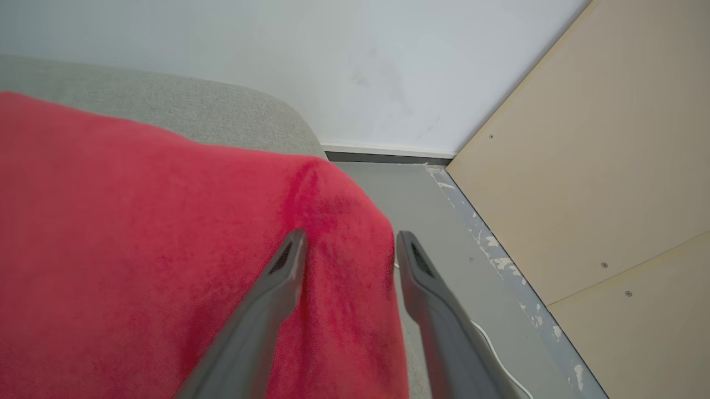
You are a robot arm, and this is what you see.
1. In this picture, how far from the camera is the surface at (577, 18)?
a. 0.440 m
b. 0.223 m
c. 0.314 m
a. 0.440 m
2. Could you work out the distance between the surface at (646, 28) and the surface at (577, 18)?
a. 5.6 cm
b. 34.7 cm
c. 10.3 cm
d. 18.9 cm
c. 10.3 cm
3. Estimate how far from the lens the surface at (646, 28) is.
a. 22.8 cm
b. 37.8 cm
b. 37.8 cm
